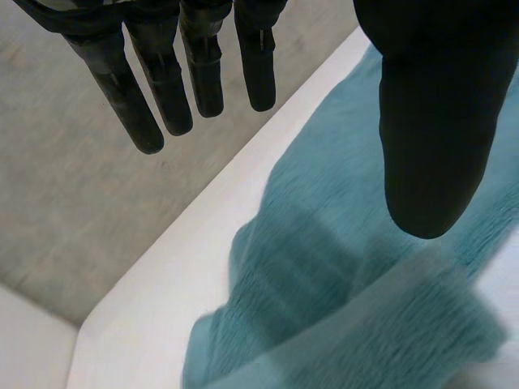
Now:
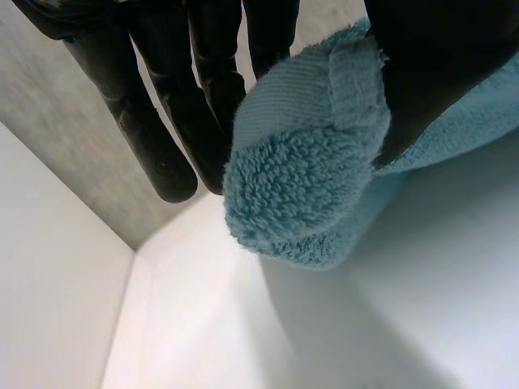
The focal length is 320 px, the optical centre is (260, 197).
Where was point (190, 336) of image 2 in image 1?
out of view
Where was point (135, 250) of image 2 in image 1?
[78, 327]
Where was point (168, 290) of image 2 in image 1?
[114, 372]
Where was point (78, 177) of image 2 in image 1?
out of view
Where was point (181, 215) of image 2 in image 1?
[124, 279]
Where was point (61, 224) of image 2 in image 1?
out of view
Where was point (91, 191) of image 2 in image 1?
[13, 275]
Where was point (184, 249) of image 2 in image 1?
[129, 317]
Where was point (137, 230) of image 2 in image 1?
[77, 306]
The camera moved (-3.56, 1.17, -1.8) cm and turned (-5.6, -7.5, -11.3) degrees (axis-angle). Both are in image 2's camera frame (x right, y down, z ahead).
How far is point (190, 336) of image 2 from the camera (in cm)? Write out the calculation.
In image 1: out of view, so can't triangulate
Depth by eye ≈ 37.5 cm
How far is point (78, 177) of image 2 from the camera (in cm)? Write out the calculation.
In image 1: out of view, so can't triangulate
Depth by eye ≈ 64.9 cm
